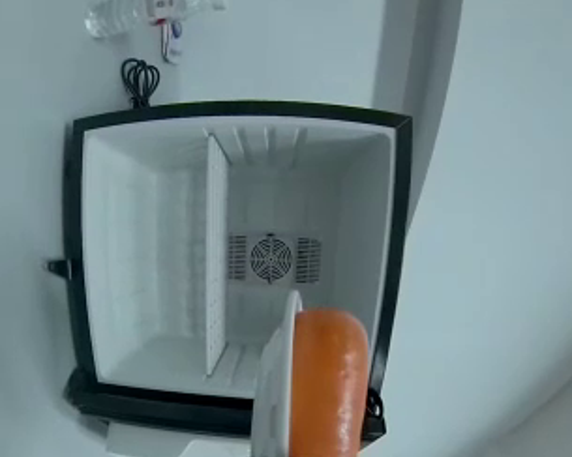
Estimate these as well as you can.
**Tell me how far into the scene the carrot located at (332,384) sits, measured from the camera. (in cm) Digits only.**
10.6

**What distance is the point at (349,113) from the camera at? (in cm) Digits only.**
37.7

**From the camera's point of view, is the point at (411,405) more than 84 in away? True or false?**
False.

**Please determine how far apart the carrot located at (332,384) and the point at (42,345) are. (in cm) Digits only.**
40.8

